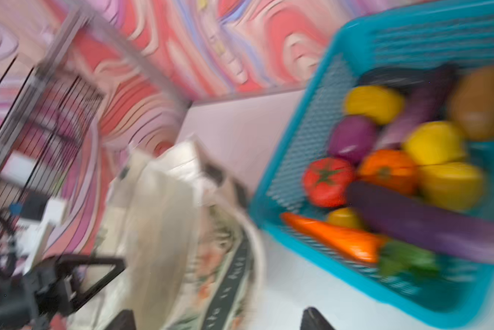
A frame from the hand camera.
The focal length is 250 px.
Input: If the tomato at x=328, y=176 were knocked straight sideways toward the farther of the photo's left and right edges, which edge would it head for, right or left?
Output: left
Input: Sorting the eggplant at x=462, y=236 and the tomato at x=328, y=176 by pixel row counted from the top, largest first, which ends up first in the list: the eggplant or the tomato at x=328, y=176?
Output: the eggplant
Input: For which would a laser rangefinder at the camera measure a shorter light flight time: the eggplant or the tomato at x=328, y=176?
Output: the eggplant
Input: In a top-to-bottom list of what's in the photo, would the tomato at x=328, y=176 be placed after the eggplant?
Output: no
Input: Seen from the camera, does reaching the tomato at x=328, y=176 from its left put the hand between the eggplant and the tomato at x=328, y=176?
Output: no
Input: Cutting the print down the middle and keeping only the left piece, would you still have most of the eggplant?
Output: no
